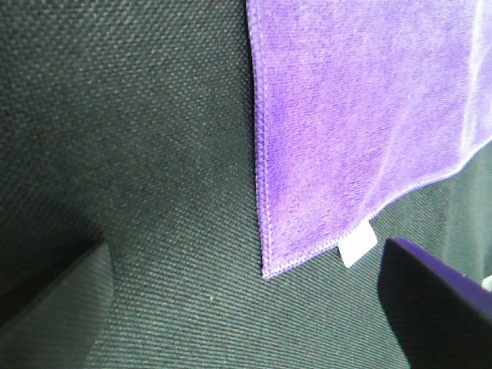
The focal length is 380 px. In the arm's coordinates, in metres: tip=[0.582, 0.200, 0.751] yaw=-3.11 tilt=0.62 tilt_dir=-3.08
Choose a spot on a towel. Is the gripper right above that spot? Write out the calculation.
Towel: at (369, 108)
Spot straight below the gripper: (204, 234)
Error right in the image ≈ 0.089 m
Error up in the image ≈ 0.038 m
Image right, in the arm's axes = (cos(yaw), sin(yaw)) = (cos(-3.11), sin(-3.11)) = (-1.000, -0.032)
Image up, in the arm's axes = (-sin(yaw), cos(yaw)) = (0.032, -1.000)
Move = error right · image right + error up · image up = 0.089 · (-1.000, -0.032) + 0.038 · (0.032, -1.000) = (-0.088, -0.041) m
Target = tip + move = (0.582, 0.200) + (-0.088, -0.041) = (0.494, 0.159) m
Length of the move = √((-0.088)² + (-0.041)²) = 0.097 m
Lined up (within 0.02 m)? 0.097 ≥ 0.02, so no
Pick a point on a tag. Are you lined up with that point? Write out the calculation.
Tag: at (359, 247)
Spot straight below the gripper: (204, 234)
Error right in the image ≈ 0.091 m
Error up in the image ≈ -0.036 m
Image right, in the arm's axes = (cos(yaw), sin(yaw)) = (cos(-3.11), sin(-3.11)) = (-1.000, -0.032)
Image up, in the arm's axes = (-sin(yaw), cos(yaw)) = (0.032, -1.000)
Move = error right · image right + error up · image up = 0.091 · (-1.000, -0.032) + (-0.036) · (0.032, -1.000) = (-0.092, 0.033) m
Target = tip + move = (0.582, 0.200) + (-0.092, 0.033) = (0.490, 0.233) m
Length of the move = √((-0.092)² + 0.033²) = 0.098 m
Lined up (within 0.02 m)? 0.098 ≥ 0.02, so no
